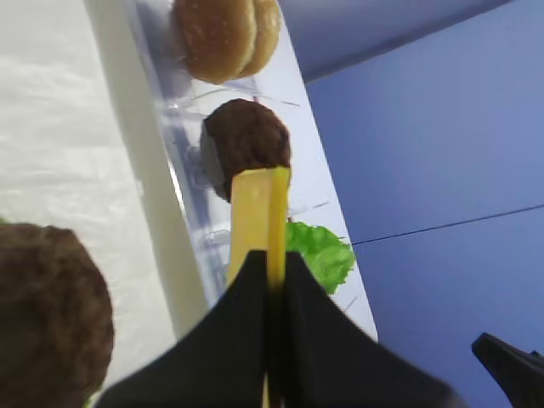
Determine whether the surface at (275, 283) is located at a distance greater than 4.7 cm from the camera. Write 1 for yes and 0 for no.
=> 1
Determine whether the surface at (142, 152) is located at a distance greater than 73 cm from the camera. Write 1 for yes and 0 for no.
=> 0
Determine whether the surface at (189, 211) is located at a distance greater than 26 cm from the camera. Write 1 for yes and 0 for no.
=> 1
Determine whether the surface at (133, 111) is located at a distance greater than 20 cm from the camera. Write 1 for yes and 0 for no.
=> 1
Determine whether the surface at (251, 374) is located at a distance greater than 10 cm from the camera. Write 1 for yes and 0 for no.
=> 0
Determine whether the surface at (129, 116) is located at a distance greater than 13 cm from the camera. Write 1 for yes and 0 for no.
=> 1
